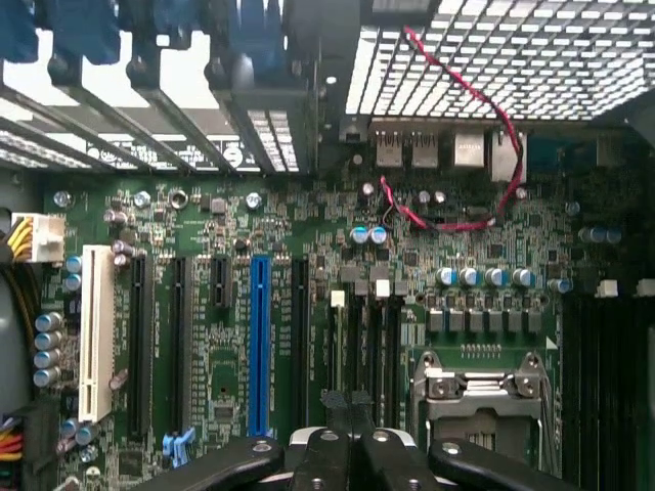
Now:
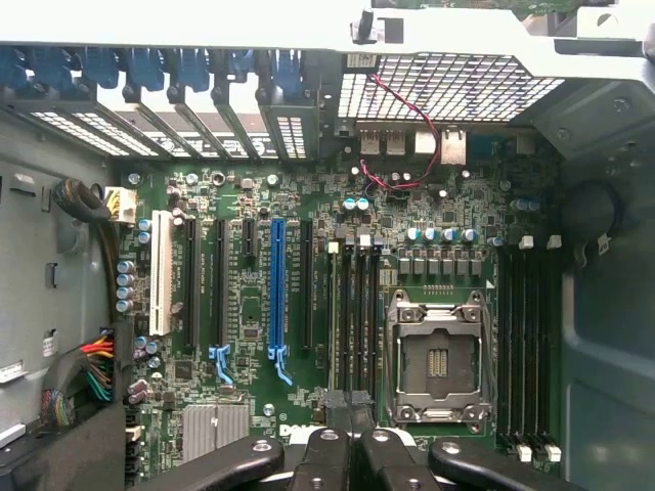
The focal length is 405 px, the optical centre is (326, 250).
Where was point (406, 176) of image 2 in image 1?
[439, 196]
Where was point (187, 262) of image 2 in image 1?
[133, 316]
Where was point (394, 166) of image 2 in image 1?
[421, 181]
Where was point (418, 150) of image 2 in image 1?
[458, 161]
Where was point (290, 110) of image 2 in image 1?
[267, 100]
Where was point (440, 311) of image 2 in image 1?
[484, 382]
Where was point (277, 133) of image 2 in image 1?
[252, 136]
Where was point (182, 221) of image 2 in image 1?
[126, 259]
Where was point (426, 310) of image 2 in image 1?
[465, 381]
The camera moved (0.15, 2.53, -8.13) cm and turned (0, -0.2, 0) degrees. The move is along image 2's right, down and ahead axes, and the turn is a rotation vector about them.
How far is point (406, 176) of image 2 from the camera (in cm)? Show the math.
In image 1: (439, 196)
Lens distortion: small
Corrected for the turn = (439, 196) rotated by (0, 0.2, 0) degrees = (441, 196)
Parallax in x = 441 − 406 = 35 px
Pixels from centre = 441 − 326 = 115 px
Depth = (focal length × move right − pixels from centre × move ahead) ÷ parallax = (405 × 0.15 − 115 × (-8.13)) ÷ 35 = (60.75 − (-934.95)) ÷ 35 = 995.7 ÷ 35 = 28.4 cm
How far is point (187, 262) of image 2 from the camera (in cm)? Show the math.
In image 1: (133, 316)
Lens distortion: small
Corrected for the turn = (133, 316) rotated by (0, 0.2, 0) degrees = (135, 316)
Parallax in y = 316 − 262 = 54 px
Pixels from centre = 316 − 250 = 66 px
Depth = (focal length × move down − pixels from centre × move ahead) ÷ parallax = (405 × 2.53 − 66 × (-8.13)) ÷ 54 = (1024.65 − (-536.58)) ÷ 54 = 1561.23 ÷ 54 = 28.9 cm
